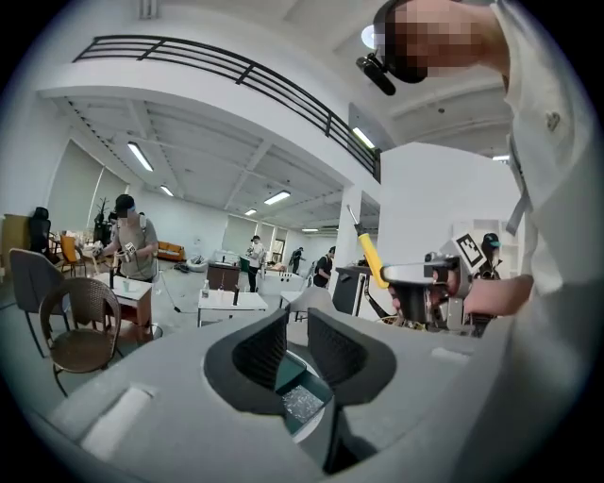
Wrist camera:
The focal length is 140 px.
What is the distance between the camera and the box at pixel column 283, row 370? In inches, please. 14.6 in from the camera.
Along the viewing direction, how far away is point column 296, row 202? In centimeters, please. Somewhere near 423.0 cm.
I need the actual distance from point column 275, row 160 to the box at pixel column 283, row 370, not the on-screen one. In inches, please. My estimate is 106.9 in.
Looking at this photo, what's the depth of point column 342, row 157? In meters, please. Roughly 2.017 m.
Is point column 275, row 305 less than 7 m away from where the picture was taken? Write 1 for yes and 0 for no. 1
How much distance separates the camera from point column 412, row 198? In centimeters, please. Depth: 218.1 cm.
